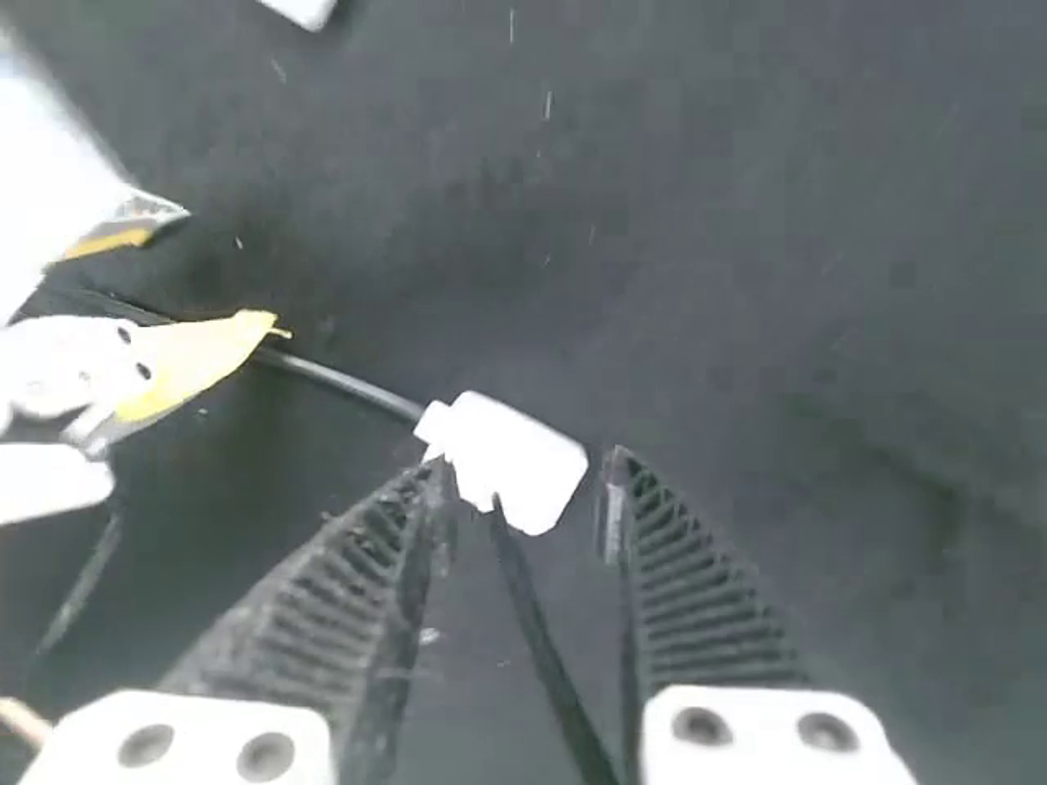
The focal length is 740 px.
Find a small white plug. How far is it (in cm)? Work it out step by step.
Pixel: (509, 460)
Opposite edges: (418, 421), (572, 497)
Apparent size = sqrt((572 - 418)^2 + (497 - 421)^2) = 172 px
Real size: about 6.0 cm
Distance = focal length * real size / apparent size = 740 * 6.0 / 172 = 25.8 cm
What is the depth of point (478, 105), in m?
0.240
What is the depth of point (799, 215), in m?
0.254
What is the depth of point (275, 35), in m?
0.232
